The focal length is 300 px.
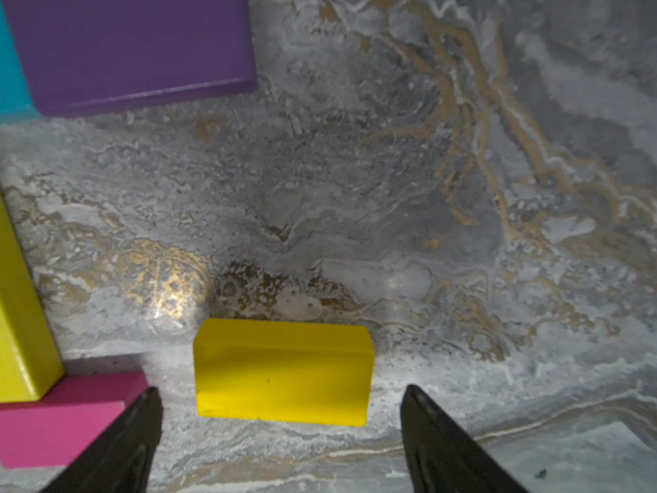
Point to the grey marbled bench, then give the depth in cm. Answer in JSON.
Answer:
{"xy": [469, 183], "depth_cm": 10.4}

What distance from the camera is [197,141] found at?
91 mm

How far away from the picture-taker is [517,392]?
0.432 feet

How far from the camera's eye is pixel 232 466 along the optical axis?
0.132 m

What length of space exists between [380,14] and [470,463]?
0.357 ft

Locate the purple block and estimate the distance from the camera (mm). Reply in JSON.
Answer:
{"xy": [131, 41], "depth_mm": 69}

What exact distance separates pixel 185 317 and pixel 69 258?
47 mm

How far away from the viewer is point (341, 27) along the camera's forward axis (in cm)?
8.6

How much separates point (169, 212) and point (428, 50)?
9.5 cm

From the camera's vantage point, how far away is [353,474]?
0.454 ft

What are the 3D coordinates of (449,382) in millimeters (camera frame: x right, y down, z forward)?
(47, 50, 127)

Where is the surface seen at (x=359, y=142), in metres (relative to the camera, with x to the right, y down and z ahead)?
(0.009, -0.031, 0.097)

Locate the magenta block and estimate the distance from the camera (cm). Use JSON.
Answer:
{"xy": [58, 421], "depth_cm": 9.9}

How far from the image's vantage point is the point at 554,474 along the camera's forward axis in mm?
146

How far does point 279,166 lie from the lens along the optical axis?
0.314 feet

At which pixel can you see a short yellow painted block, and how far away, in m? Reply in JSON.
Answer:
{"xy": [281, 371], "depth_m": 0.100}

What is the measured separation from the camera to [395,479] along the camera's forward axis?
5.55 inches

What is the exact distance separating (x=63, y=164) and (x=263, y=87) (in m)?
0.073

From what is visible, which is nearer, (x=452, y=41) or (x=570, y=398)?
(x=452, y=41)

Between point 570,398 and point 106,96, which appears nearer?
point 106,96

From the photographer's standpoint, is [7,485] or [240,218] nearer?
[240,218]
